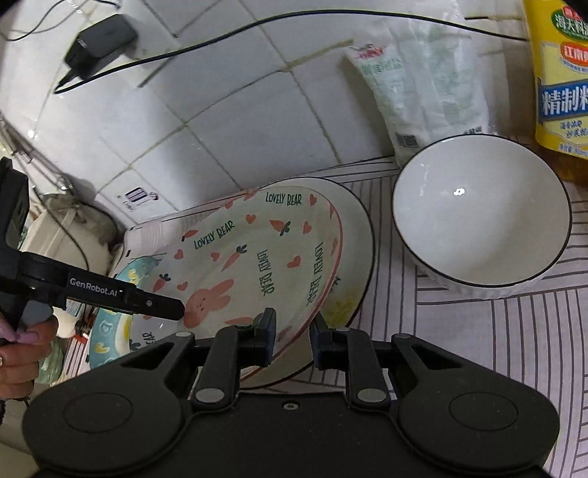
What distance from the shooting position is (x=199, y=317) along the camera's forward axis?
20.6 cm

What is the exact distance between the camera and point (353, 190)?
10.61 inches

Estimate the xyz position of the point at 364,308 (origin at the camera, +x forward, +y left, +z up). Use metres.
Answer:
(0.193, -0.053, -0.042)

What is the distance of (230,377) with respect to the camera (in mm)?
63

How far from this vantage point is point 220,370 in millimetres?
66

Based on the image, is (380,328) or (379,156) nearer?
(380,328)

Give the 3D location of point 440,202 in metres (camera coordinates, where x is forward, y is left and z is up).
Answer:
(0.191, -0.118, 0.039)

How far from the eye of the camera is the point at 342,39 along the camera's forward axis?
19.2 centimetres

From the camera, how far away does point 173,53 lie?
21.0cm

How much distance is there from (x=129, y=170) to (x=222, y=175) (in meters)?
0.178

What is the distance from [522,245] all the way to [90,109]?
52.8 cm

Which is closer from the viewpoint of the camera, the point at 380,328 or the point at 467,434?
the point at 467,434

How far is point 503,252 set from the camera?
156mm

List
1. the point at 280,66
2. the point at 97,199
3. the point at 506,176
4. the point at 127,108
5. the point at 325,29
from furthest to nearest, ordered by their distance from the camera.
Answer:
the point at 97,199, the point at 127,108, the point at 280,66, the point at 325,29, the point at 506,176

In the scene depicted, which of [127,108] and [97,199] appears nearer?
[127,108]

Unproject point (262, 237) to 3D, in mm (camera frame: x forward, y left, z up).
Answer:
(224, 25, 11)

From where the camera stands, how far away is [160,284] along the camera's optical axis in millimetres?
249

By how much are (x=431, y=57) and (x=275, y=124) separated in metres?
0.189

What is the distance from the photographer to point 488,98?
19.4 centimetres

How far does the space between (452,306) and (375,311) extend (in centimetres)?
5.7

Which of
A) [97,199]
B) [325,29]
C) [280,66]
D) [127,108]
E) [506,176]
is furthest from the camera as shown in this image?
[97,199]

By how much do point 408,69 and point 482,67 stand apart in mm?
98

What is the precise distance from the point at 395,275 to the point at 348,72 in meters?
0.197
